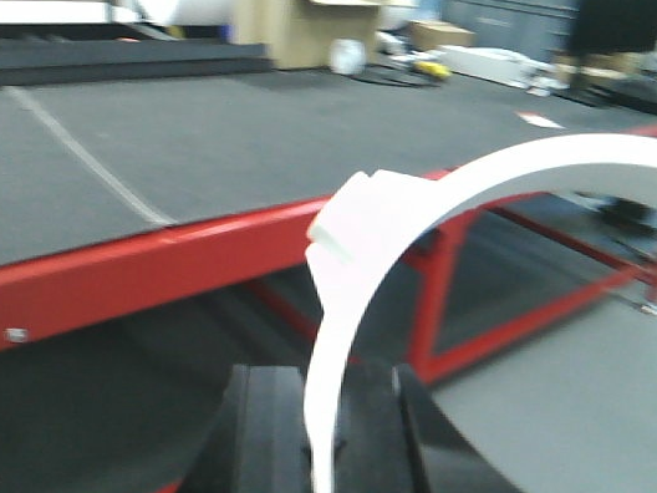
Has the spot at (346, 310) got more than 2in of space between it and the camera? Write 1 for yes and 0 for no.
1
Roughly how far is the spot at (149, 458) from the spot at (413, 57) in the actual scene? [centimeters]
151.3
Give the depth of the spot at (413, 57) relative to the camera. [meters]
2.135
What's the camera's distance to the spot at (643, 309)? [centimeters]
219.2
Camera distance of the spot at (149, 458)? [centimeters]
149.3
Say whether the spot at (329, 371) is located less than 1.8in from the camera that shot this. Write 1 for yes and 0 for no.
0
